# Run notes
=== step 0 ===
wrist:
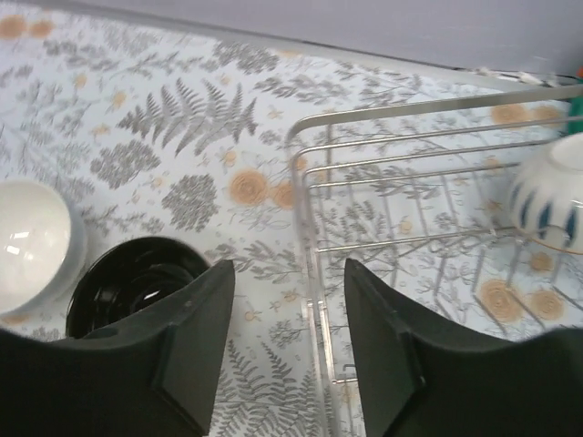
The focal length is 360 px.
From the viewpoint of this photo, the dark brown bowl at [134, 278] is 28.9 cm away.
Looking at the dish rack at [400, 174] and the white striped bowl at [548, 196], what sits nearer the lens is the white striped bowl.
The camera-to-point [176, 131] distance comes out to 39.2 cm.
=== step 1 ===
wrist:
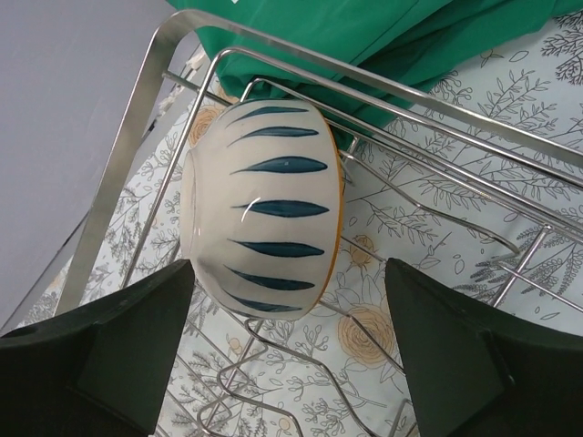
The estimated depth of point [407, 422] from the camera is 22.3 cm.
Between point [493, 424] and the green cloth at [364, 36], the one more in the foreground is point [493, 424].
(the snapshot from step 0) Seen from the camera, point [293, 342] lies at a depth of 31.9 cm.
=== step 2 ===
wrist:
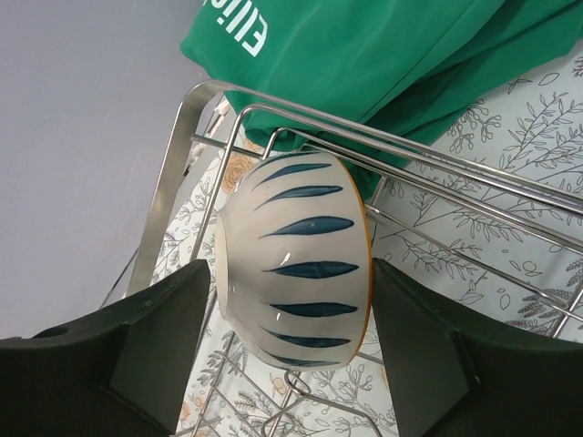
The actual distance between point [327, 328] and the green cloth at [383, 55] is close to 12.2 cm.
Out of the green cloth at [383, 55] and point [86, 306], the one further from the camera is point [86, 306].
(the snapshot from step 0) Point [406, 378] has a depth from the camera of 6.8 cm.
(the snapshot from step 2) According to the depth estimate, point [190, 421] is 33.8 cm from the camera.
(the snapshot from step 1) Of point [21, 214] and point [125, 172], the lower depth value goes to point [125, 172].
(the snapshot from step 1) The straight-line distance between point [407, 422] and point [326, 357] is 6.4 cm.
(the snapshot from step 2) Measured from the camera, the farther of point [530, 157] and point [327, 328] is point [530, 157].
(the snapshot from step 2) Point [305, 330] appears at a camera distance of 13.9 cm.
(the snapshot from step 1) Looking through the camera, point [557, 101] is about 18.9 cm away.
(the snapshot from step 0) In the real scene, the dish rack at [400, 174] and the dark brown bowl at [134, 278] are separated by 26.8 cm, point to point.
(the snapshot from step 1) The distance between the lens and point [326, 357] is 24.8 cm.
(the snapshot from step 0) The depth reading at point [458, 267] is 33.5 cm.
